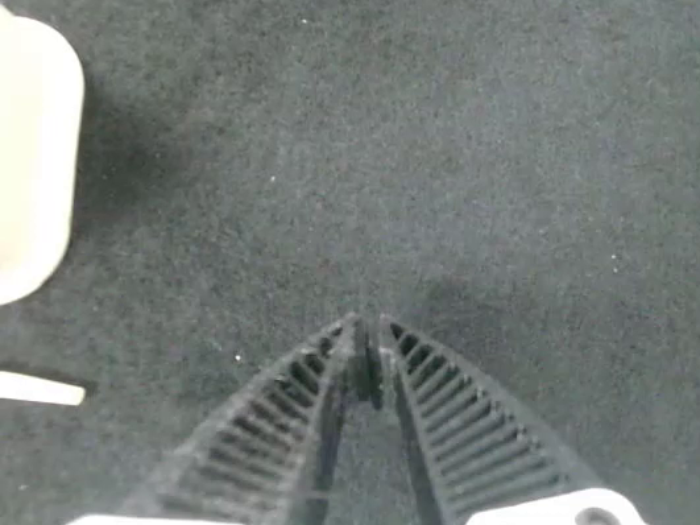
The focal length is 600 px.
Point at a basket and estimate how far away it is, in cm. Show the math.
Location: (29, 157)
Opposite edges: (42, 23), (42, 284)
Span in pixels = 284 - 23 = 261 px
True span: about 6.5 cm
Depth = focal length * true span / span in pixels = 600 * 6.5 / 261 = 14.9 cm
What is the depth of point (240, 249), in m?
0.144
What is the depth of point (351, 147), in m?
0.149
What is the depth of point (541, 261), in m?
0.147
